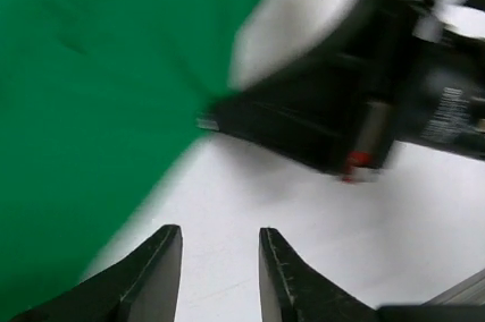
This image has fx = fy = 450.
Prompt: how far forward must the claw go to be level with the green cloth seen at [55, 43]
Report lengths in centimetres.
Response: Still 10.6 cm.

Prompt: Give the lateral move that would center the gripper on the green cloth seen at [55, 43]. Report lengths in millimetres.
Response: It's 82 mm left.

